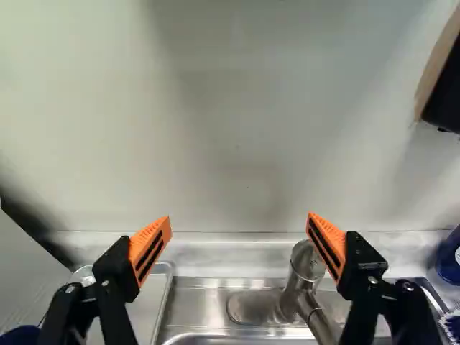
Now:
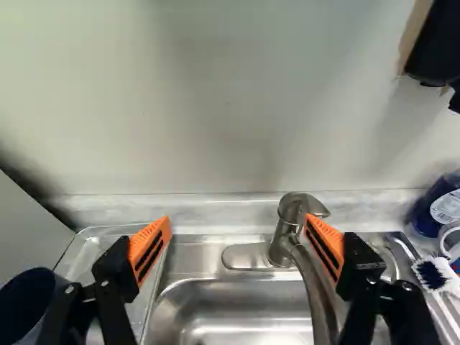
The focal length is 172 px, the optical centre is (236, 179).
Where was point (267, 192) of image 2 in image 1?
[277, 233]
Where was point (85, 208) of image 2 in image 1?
[85, 245]
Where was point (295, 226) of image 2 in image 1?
[312, 282]
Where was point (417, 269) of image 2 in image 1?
[446, 324]
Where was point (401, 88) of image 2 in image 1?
[418, 135]
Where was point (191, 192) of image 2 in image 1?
[195, 231]
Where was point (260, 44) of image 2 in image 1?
[272, 94]
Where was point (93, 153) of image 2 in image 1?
[97, 191]
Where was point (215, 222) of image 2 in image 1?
[220, 264]
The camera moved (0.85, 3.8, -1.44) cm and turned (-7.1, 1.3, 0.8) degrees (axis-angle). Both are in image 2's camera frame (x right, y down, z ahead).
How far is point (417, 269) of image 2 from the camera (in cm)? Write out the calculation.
In image 1: (446, 324)
Lens distortion: too large to triangulate
Depth by eye ≈ 34.0 cm
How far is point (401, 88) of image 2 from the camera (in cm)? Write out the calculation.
In image 1: (418, 135)
Lens distortion: too large to triangulate
Depth by eye ≈ 25.1 cm
